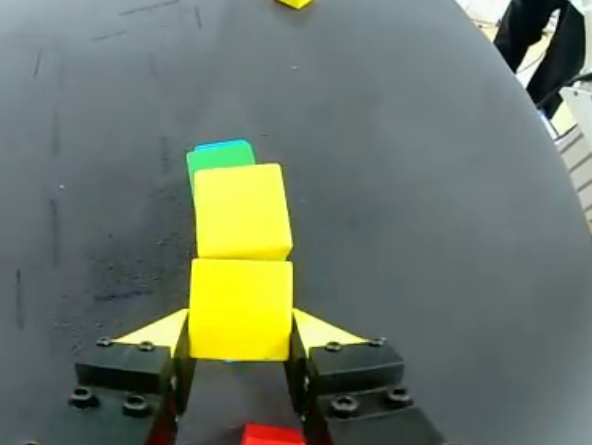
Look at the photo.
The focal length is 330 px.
the yellow cube at pixel (x=239, y=308) z-depth - 9.9 centimeters
Euclidean distance the yellow cube at pixel (x=239, y=308) to the surface at (x=51, y=72) - 27.9 centimeters
camera depth of the surface at (x=295, y=160) - 21.9 centimeters
